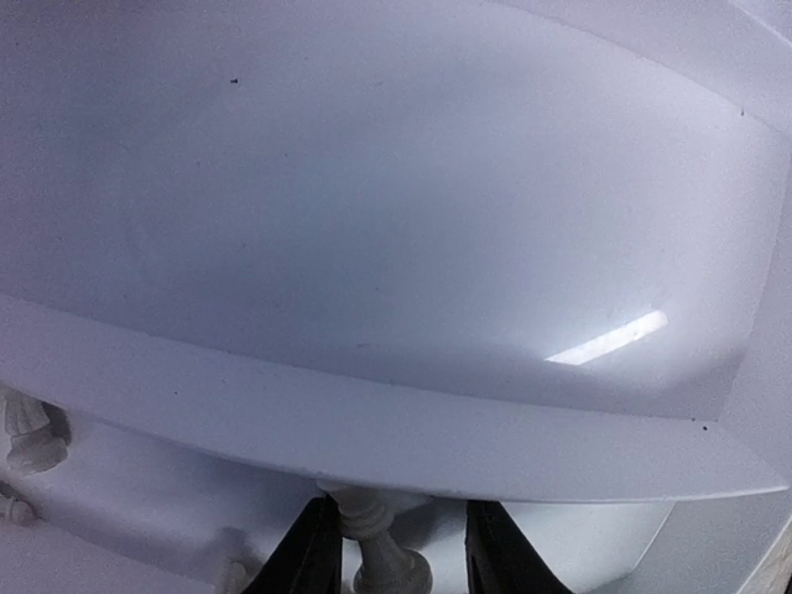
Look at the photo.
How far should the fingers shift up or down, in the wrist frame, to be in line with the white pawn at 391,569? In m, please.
down by 0.011 meters
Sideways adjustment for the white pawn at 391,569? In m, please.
left by 0.003 meters
